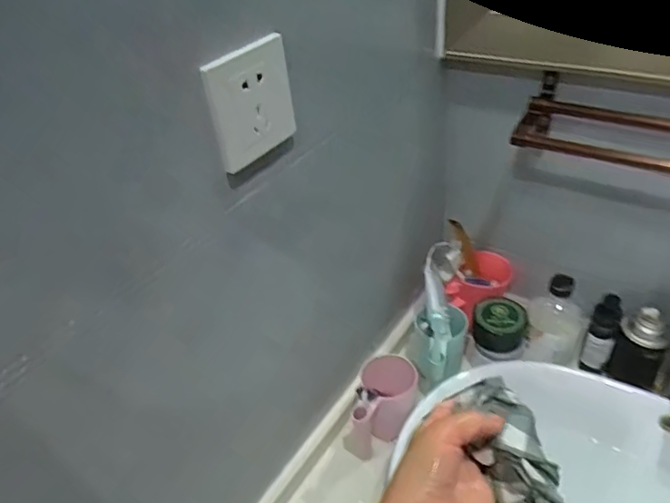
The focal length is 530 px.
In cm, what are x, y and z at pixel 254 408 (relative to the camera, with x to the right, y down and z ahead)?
(-9.9, 19.3, 65.4)

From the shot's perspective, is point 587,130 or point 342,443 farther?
point 342,443

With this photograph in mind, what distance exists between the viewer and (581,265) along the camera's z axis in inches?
30.58

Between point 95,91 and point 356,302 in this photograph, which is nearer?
point 95,91

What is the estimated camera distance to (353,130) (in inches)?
22.78

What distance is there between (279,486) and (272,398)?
10.7 centimetres

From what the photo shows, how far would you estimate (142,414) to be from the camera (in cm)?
50.8

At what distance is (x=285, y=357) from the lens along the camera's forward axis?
0.664 m

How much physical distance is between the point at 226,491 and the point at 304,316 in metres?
0.239

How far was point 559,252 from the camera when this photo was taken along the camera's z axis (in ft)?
2.590

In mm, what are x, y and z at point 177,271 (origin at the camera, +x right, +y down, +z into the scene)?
(-131, 16, 440)

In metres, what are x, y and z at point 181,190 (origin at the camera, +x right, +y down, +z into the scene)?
(-0.114, -0.045, 0.391)

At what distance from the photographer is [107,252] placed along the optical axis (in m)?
0.348

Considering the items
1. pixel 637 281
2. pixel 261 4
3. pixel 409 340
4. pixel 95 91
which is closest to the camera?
pixel 95 91

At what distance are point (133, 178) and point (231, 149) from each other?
10.9 centimetres

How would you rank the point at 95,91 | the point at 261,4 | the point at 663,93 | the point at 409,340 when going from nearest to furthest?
the point at 95,91 → the point at 261,4 → the point at 663,93 → the point at 409,340

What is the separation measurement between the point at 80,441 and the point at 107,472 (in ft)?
0.229

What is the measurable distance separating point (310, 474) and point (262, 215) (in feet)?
1.290

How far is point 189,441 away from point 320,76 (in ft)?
1.348

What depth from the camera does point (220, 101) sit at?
0.394 metres

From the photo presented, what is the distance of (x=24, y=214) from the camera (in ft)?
0.779

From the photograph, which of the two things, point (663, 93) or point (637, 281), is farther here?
point (637, 281)

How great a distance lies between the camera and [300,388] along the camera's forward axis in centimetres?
71.3
